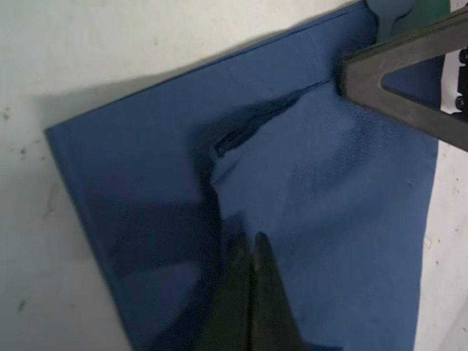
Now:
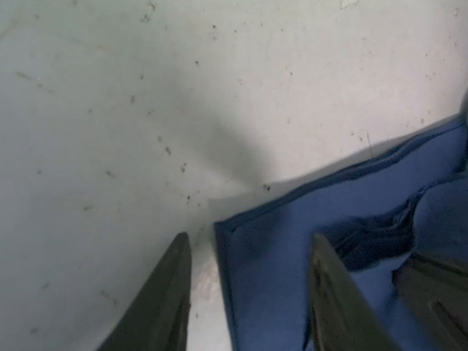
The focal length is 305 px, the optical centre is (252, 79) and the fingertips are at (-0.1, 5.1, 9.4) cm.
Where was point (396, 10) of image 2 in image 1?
out of view
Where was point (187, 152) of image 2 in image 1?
[8, 94]
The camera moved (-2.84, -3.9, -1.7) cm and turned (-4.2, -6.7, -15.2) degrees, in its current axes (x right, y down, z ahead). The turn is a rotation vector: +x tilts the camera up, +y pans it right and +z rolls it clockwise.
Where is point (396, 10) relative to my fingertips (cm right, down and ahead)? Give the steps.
In image 1: out of view, so can't triangulate
Estimated depth ≈ 14.1 cm
Right of the camera ≈ 6.7 cm
Down from the camera ≈ -3.0 cm
From the fingertips = (right, down, depth) − fingertips = (6.7, -3.0, 14.1) − (-0.1, 5.1, 9.4) = (6.8, -8.1, 4.7) cm
Between the fingers? no
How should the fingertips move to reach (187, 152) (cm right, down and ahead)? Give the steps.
In image 1: (8, 94)
Lens distortion: small
Without the rotation = (8, 94) rotated by (4.2, 6.7, 15.2) degrees = (67, 16)
Disparity in y = 16 − 152 = -136 px
Pixels from centre = 16 − 79 = -63 px
Depth = (focal length × move down − pixels from centre × move ahead) ÷ disparity = (305 × (-3.9) − (-63) × (-1.7)) ÷ (-136) = (-1189.5 − 107.1) ÷ (-136) = -1296.6 ÷ (-136) = 9.5 cm
Right of the camera ≈ -2.0 cm
Down from the camera ≈ 2.1 cm
From the fingertips = (right, down, depth) − fingertips = (-2.0, 2.1, 9.5) − (-0.1, 5.1, 9.4) = (-1.9, -3.0, 0.1) cm
Between the fingers? no
